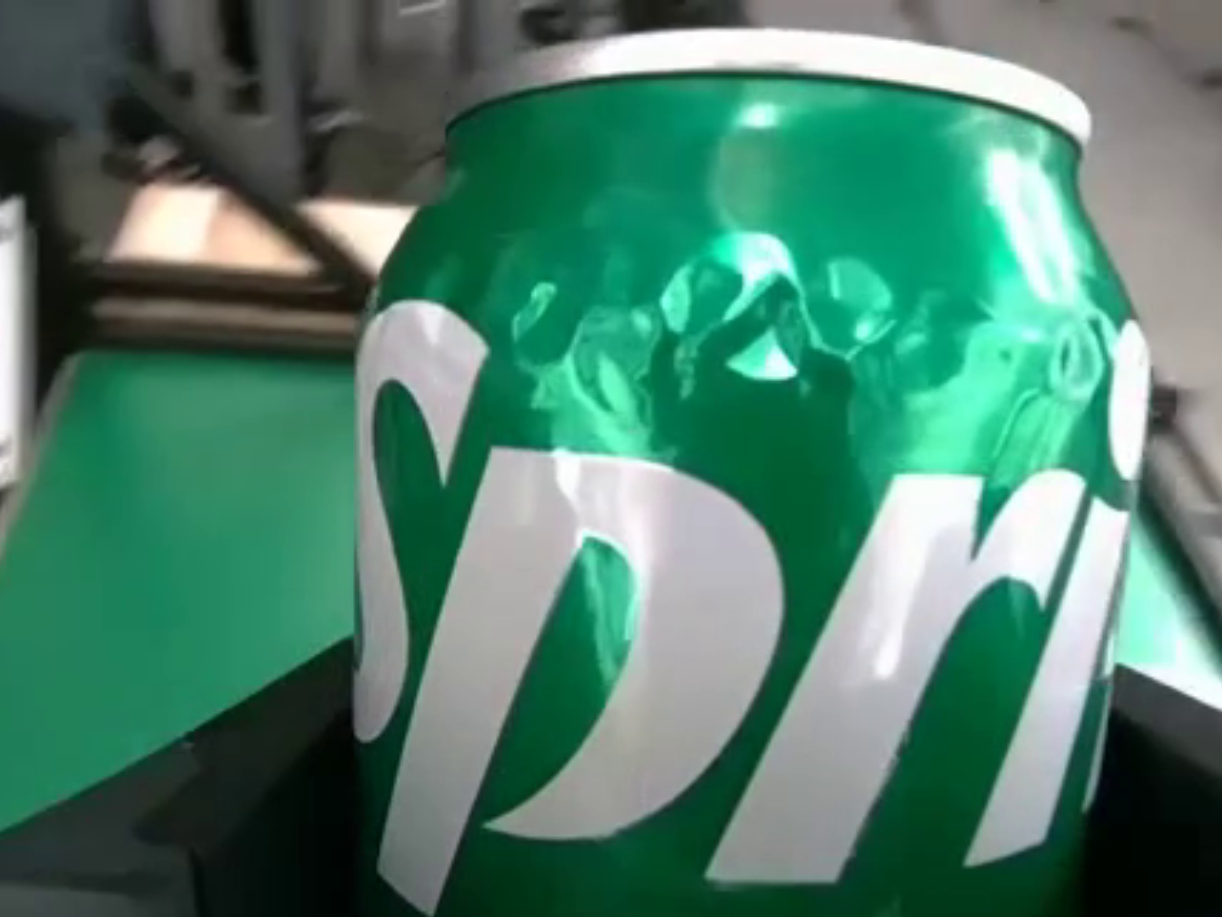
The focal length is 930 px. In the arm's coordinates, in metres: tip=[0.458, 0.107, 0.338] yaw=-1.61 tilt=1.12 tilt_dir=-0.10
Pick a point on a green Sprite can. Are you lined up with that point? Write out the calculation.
Green Sprite can: at (746, 515)
Where the gripper would land, going straight down: (712, 668)
Offset right in the image ~ -0.010 m (measured in the arm's xy plane; from this camera angle, the point appears right of the landing spot)
Offset up in the image ~ -0.024 m (measured in the arm's xy plane; from this camera angle, the point appears above the landing spot)
Image right, in the arm's axes = (cos(yaw), sin(yaw)) = (cos(-1.61), sin(-1.61)) = (-0.039, -0.999)
Image up, in the arm's axes = (-sin(yaw), cos(yaw)) = (0.999, -0.039)
Move = offset right * image right + offset up * image up = -0.010 * (-0.039, -0.999) + (-0.024) * (0.999, -0.039) = (-0.024, 0.011) m
New position = tip + move = (0.458, 0.107) + (-0.024, 0.011) = (0.434, 0.118) m
Distance to move = sqrt((-0.024)**2 + 0.011**2) = 0.026 m
Lined up (within 0.02 m)? 0.026 >= 0.02, so no
